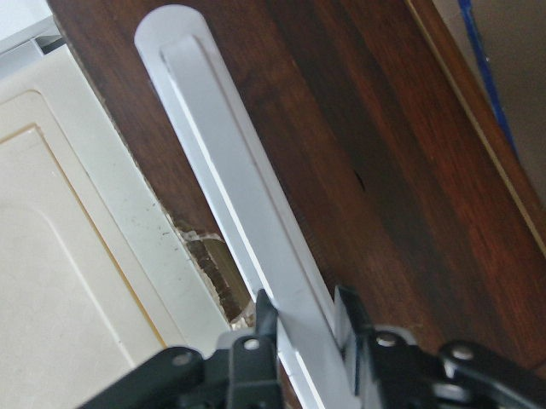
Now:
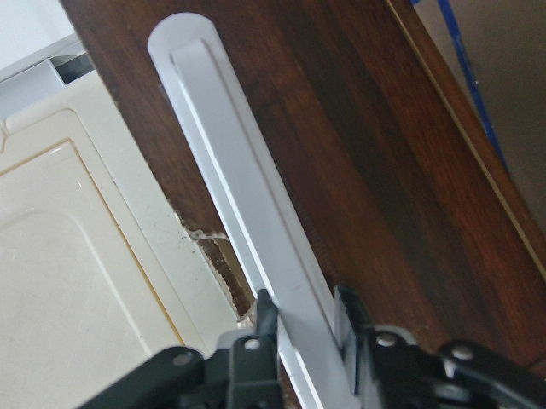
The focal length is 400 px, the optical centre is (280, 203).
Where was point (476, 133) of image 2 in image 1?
[485, 116]
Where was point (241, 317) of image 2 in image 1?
[231, 319]
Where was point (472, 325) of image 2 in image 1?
[477, 323]
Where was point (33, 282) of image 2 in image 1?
out of view
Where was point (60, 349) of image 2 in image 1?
[31, 356]
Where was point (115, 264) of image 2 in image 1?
[90, 263]
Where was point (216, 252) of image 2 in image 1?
[201, 250]
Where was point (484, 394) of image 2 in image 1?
on the gripper
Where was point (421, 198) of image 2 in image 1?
[424, 188]
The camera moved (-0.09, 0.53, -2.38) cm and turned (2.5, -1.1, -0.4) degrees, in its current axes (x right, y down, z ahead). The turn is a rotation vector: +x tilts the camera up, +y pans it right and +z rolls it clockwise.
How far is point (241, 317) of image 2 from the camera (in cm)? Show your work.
In image 1: (231, 319)
Lens distortion: small
With the camera's turn undone = (231, 319) rotated by (-2.5, 1.1, 0.4) degrees = (237, 338)
Shift in y = 338 − 317 = 21 px
Pixels from centre = 338 − 203 = 135 px
Depth = (focal length × move down − pixels from centre × move ahead) / shift = (400 × 0.53 − 135 × (-2.38)) / 21 = (212 − (-321.3)) / 21 = 533.3 / 21 = 25.4 cm
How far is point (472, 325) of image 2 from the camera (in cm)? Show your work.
In image 1: (477, 323)
Lens distortion: small
With the camera's turn undone = (477, 323) rotated by (-2.5, 1.1, 0.4) degrees = (489, 345)
Shift in y = 345 − 325 = 20 px
Pixels from centre = 345 − 203 = 142 px
Depth = (focal length × move down − pixels from centre × move ahead) / shift = (400 × 0.53 − 142 × (-2.38)) / 20 = (212 − (-337.96)) / 20 = 549.96 / 20 = 27.5 cm
